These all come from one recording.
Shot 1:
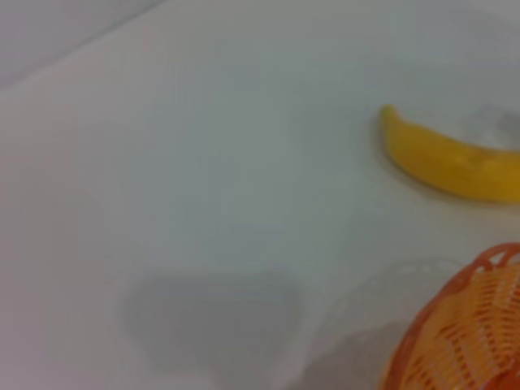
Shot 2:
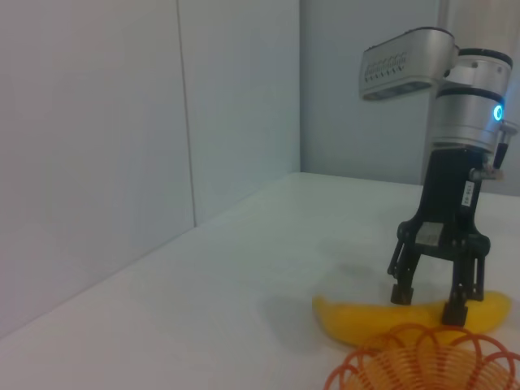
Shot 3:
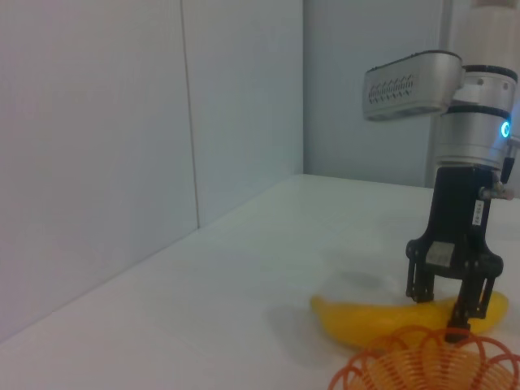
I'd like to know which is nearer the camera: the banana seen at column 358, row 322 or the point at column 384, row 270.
banana seen at column 358, row 322
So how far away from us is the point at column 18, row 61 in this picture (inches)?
17.6
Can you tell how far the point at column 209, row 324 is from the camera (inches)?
19.3
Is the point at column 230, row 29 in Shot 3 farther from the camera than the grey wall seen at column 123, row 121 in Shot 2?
Yes
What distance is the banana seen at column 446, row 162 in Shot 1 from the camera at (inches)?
14.9
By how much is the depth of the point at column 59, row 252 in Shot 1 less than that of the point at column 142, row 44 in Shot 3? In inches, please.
10.0
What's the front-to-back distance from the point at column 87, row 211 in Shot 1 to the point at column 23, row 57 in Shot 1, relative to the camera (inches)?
2.3
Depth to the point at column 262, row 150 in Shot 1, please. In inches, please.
15.8
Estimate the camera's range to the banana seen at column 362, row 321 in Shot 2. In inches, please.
17.3
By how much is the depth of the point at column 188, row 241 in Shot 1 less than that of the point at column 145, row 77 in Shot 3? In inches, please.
9.8
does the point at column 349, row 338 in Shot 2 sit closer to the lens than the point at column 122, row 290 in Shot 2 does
Yes
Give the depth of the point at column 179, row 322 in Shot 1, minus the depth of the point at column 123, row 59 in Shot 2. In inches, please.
-10.2
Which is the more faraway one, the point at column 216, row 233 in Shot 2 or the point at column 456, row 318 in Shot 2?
point at column 216, row 233 in Shot 2
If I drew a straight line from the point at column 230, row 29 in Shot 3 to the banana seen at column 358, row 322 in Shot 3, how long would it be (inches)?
18.6
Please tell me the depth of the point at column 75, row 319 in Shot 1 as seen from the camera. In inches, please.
11.5
